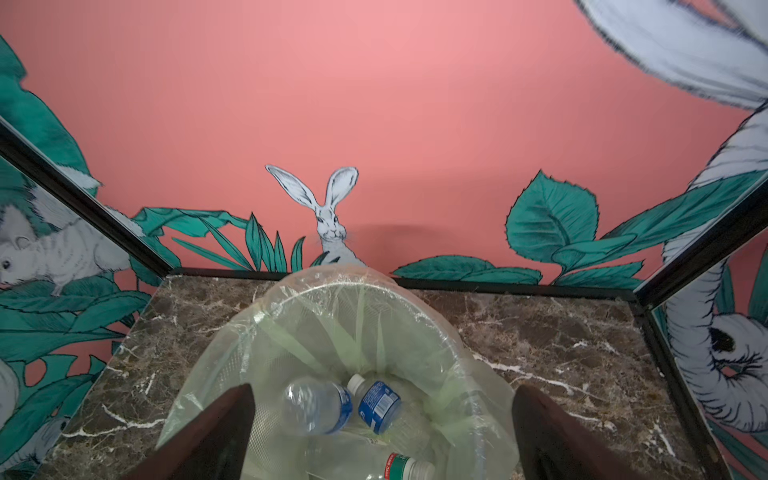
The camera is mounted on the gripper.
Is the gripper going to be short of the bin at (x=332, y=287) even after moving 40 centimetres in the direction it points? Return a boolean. False
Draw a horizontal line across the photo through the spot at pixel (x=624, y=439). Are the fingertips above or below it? Above
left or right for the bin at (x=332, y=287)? left
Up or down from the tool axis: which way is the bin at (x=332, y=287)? Down
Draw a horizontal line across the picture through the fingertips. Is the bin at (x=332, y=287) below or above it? Above
